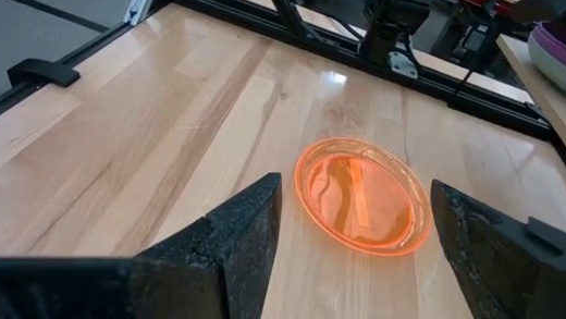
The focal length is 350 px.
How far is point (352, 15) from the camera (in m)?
3.063
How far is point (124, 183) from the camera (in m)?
0.306
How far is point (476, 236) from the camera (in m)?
0.079
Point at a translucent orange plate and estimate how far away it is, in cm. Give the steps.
Location: (363, 197)
Edges: (297, 163), (429, 229)
Size in the image = √((429 - 297)² + (229 - 163)²) = 148 px
True size ≈ 15.9 cm
Distance = focal length · true size / size in the image = 350 · 15.9 / 148 = 37.6 cm
